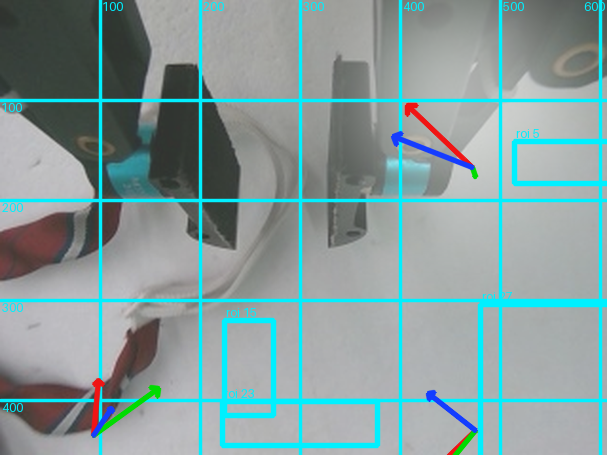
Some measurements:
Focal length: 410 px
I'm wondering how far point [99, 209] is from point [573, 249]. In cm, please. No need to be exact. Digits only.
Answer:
13
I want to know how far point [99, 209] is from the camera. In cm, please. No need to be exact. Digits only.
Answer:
12
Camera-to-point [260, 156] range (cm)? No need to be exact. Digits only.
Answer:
12
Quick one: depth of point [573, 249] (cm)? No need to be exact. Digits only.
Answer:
11
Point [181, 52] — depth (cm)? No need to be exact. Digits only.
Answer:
12
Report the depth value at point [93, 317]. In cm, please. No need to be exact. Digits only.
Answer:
13
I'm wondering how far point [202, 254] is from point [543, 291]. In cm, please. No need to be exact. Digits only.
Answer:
10
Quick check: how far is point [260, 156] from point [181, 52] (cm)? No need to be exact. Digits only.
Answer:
4
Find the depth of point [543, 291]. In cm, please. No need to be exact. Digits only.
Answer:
11
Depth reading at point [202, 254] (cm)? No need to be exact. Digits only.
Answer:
13
